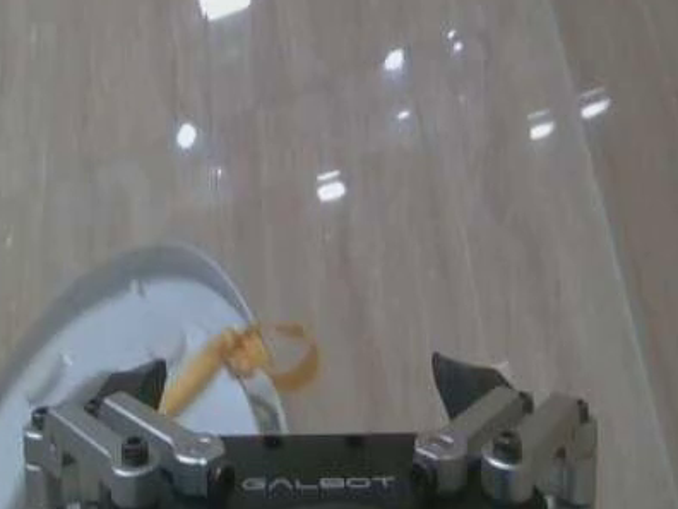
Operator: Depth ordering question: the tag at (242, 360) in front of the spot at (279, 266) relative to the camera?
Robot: Yes.
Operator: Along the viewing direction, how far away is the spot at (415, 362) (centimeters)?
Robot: 72.2 centimeters.
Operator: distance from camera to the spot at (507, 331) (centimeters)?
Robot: 70.1 centimeters.
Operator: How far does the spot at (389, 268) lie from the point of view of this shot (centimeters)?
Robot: 74.9 centimeters.
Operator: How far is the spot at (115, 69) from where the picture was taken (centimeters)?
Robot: 90.0 centimeters.
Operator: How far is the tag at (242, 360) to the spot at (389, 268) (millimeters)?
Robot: 341 millimeters.
